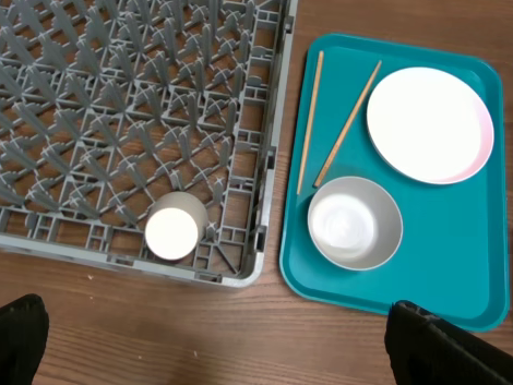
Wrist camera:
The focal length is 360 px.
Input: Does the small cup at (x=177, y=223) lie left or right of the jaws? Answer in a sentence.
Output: Compared with the jaws, the small cup at (x=177, y=223) is off to the left.
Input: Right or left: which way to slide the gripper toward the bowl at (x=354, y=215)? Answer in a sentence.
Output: To line up with the bowl at (x=354, y=215), the gripper must shift right.
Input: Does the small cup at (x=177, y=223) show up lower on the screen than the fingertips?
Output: No.
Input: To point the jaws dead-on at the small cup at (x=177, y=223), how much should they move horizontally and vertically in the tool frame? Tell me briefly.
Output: It's 43 mm to the left and 124 mm down.
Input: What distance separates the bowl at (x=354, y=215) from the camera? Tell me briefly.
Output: The depth of the bowl at (x=354, y=215) is 487 mm.
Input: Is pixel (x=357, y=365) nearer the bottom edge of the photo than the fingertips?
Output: Yes.
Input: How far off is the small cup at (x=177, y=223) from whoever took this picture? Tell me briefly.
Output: The small cup at (x=177, y=223) sits 374 mm from the camera.
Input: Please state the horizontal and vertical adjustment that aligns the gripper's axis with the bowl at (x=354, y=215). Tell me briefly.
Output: Go 187 mm to the right and 174 mm down.
